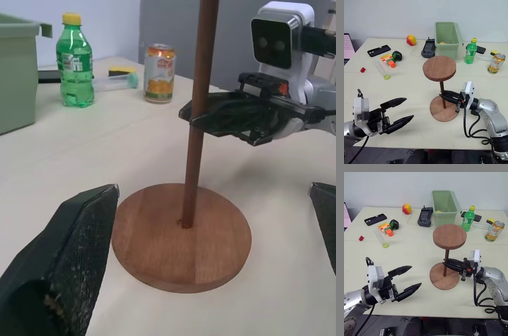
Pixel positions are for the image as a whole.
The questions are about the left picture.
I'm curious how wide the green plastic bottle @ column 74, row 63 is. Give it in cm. 5.8 centimeters.
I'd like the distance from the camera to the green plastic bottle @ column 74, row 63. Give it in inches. 18.7 inches.
